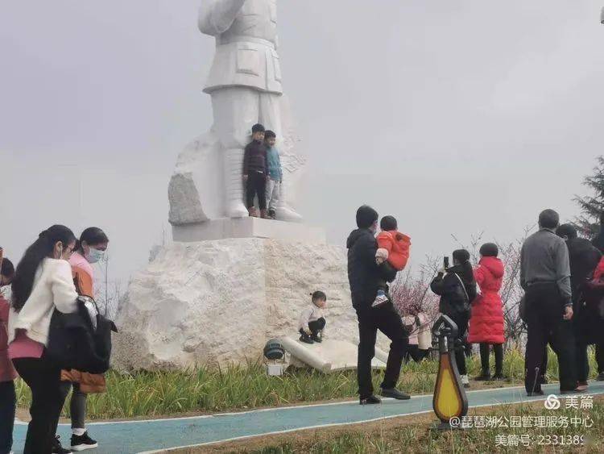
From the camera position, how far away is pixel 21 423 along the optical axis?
812cm

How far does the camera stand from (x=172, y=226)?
1235 cm

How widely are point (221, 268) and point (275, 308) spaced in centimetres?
96

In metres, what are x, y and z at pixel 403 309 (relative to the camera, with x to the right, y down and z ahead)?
(2.21, 1.80, 19.44)

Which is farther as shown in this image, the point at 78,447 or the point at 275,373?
the point at 275,373

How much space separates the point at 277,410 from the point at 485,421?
2.84 metres

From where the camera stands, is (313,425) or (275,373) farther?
(275,373)

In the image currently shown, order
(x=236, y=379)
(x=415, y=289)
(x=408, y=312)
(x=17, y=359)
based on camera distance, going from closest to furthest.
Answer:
1. (x=17, y=359)
2. (x=236, y=379)
3. (x=408, y=312)
4. (x=415, y=289)

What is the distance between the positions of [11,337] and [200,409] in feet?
12.1

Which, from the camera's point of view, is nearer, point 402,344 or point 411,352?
point 402,344

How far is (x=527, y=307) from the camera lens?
760 centimetres

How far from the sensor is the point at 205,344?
10.8 meters

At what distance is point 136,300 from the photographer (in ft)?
37.0

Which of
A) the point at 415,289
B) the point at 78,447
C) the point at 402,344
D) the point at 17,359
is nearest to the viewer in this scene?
the point at 17,359

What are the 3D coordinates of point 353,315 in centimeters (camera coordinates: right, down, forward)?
(70, 122, 1223)

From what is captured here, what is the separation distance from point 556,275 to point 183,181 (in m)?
5.89

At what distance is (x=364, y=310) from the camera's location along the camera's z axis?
7.49 m

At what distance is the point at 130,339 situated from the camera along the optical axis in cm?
1105

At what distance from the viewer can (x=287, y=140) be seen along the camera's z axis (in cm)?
1273

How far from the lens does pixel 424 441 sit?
5.55m

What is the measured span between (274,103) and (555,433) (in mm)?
7594

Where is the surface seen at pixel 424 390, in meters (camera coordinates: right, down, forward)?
(1.27, 1.69, 9.18)

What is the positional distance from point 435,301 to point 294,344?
10.9 metres
